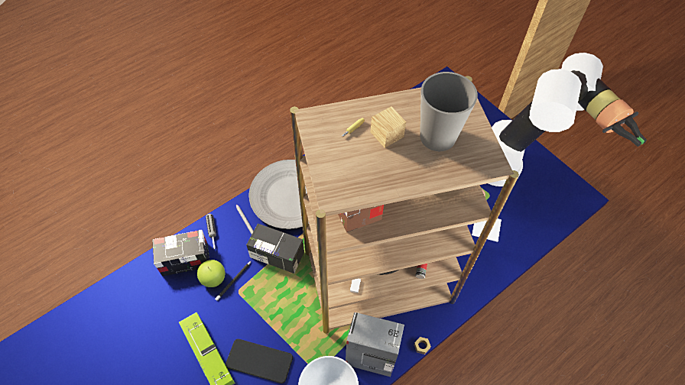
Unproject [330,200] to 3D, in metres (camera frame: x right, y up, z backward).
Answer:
(-0.018, -0.012, -0.840)

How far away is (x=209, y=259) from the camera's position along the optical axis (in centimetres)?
137.6

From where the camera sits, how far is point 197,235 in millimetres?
1339

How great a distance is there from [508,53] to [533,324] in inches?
54.15

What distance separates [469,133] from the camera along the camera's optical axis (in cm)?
91.0

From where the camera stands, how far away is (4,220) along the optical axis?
86.89 inches

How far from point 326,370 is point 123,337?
476 millimetres

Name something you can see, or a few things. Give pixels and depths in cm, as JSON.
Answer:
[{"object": "pen", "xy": [232, 281], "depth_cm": 135.1}, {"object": "box", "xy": [180, 252], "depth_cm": 131.5}, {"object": "cup", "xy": [446, 99], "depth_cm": 87.5}, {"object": "screwdriver", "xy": [211, 227], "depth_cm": 141.5}]

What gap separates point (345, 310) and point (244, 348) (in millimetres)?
249

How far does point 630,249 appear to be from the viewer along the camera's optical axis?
7.106ft

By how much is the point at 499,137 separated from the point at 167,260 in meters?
0.878

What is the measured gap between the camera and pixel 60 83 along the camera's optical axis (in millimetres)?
2593

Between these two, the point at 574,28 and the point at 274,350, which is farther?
the point at 574,28

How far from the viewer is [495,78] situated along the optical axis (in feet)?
8.655

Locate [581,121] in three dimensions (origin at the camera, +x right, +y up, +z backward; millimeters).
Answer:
(1077, 319, -2502)

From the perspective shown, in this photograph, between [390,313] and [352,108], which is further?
[390,313]

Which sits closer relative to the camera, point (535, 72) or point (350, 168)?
point (350, 168)

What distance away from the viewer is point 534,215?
4.808 feet
